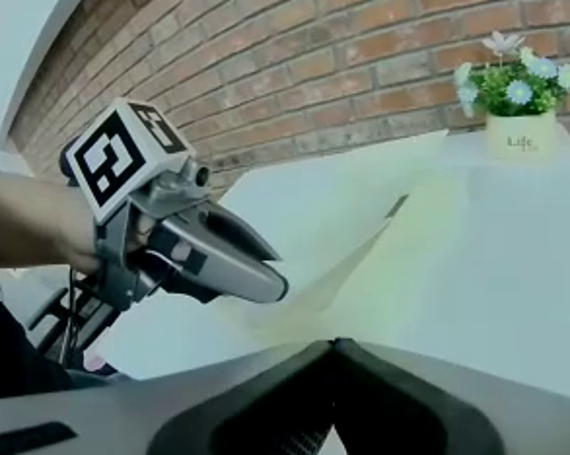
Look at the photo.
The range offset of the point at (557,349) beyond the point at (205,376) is 106 millimeters.
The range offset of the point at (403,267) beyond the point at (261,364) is 263 millimeters.
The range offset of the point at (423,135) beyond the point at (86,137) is 370 millimeters.
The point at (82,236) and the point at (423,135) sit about 617 millimeters from each other.
